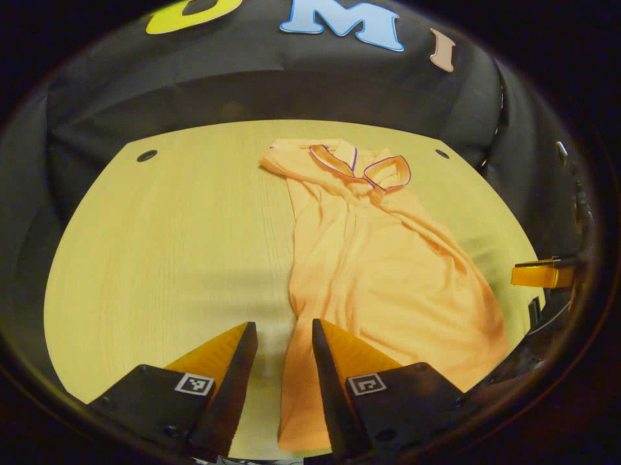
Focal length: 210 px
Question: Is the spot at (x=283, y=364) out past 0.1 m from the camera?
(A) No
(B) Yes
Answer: B

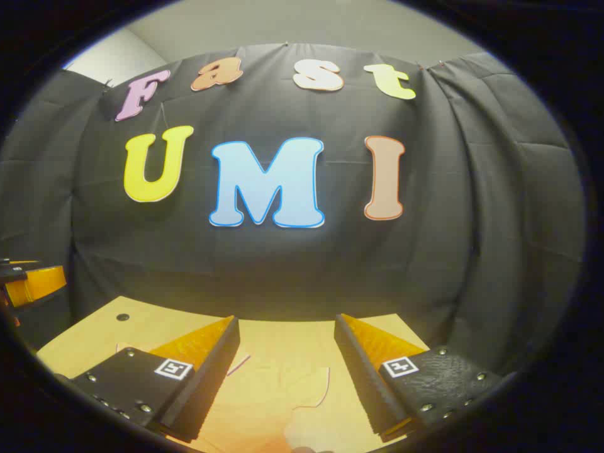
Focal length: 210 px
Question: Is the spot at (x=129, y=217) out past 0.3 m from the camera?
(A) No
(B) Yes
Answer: B

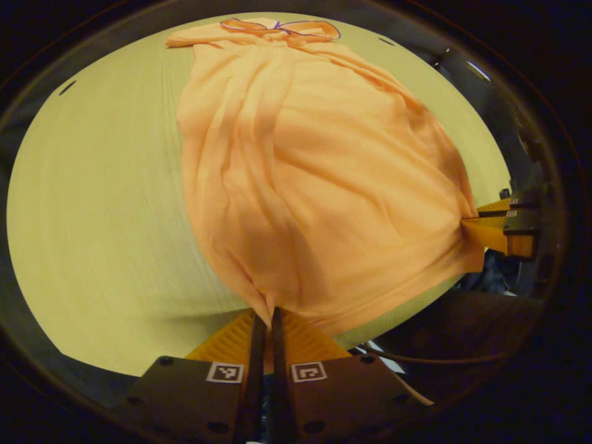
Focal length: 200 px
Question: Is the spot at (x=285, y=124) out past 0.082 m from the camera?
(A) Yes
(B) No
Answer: A

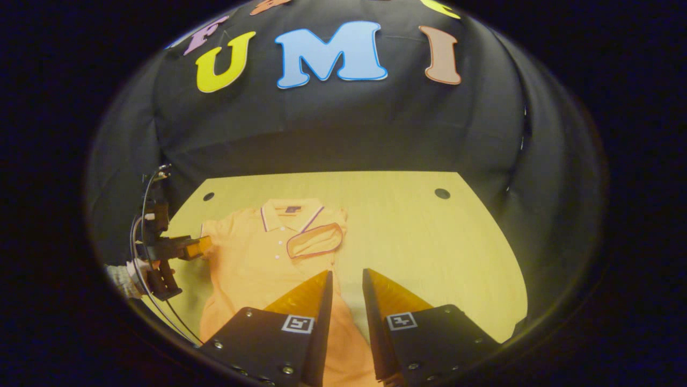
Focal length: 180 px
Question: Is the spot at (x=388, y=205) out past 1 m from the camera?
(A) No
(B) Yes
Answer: A

